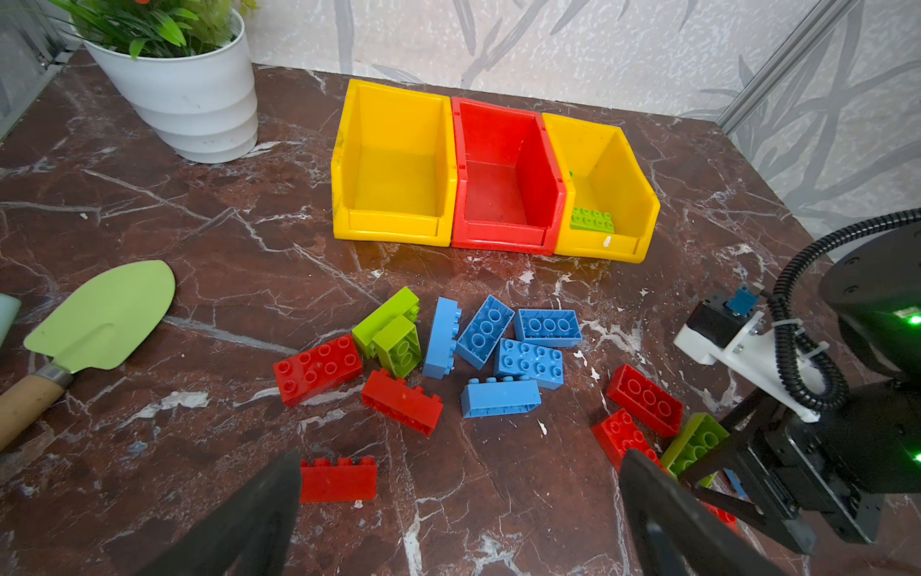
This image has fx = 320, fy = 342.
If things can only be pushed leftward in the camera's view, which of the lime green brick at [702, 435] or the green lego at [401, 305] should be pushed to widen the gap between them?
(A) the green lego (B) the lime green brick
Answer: A
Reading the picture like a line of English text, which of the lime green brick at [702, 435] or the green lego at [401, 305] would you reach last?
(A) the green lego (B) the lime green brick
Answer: B
